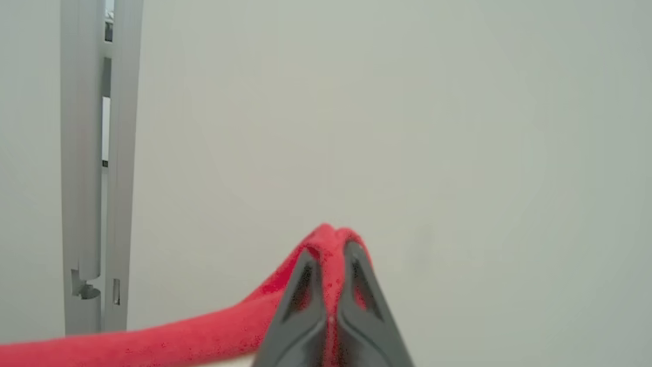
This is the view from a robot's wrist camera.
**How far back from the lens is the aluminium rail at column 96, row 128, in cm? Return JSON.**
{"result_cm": 46.8}

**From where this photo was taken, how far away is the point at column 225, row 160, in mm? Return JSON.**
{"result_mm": 471}

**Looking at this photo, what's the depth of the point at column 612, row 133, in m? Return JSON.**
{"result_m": 0.455}

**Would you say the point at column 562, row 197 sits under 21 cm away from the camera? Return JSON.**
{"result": false}

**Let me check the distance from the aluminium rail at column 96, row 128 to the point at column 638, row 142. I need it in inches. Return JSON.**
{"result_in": 22.7}

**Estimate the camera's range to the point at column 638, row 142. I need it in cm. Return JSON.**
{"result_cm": 45.7}

